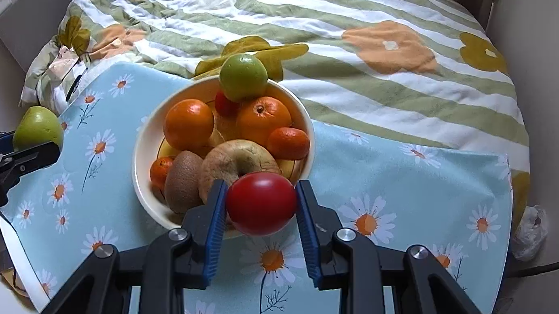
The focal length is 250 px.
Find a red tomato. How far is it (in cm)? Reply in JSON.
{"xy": [261, 200], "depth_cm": 10.7}
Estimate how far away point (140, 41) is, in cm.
84.2
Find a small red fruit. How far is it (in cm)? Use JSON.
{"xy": [225, 107], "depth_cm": 29.5}
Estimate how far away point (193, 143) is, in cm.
25.6
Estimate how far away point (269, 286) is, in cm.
19.5
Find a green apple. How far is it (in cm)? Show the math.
Location: (243, 74)
Edge pixels: (219, 83), (266, 70)
Size in the image = sqrt((266 - 219)**2 + (83 - 70)**2) = 49 px
Real size ~ 5.2 cm
Distance from the camera = focal length * real size / size in the image = 250 * 5.2 / 49 = 26.5 cm
